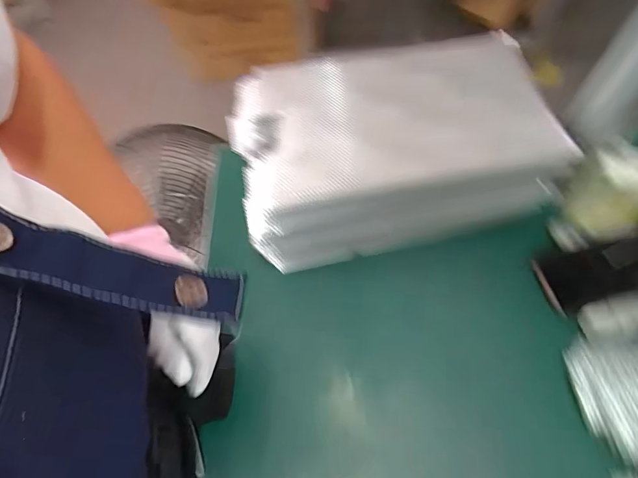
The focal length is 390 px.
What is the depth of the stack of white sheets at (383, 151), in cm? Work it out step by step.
Opposite edges: (245, 214), (579, 147)
Real size ≈ 44.1 cm
Size in pixels = √((579 - 245)² + (214 - 147)²) = 341 px
Distance from the camera = focal length × real size / size in pixels = 390 × 44.1 / 341 = 50.4 cm
